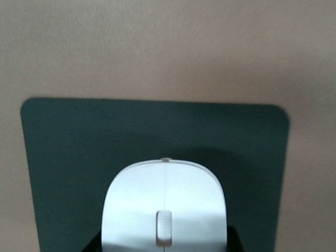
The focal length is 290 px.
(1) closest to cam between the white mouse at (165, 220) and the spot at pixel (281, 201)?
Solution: white mouse at (165, 220)
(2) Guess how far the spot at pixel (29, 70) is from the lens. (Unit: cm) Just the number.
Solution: 18.2
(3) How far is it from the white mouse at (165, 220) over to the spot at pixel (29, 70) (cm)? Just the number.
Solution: 12.4
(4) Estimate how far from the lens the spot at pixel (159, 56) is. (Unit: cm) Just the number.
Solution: 16.8
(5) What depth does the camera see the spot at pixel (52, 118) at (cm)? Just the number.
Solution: 18.5
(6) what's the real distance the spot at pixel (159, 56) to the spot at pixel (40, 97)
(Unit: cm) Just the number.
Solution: 7.8
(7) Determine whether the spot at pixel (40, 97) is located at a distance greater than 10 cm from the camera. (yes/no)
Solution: Yes.
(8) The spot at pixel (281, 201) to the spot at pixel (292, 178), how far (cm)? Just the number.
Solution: 1.6
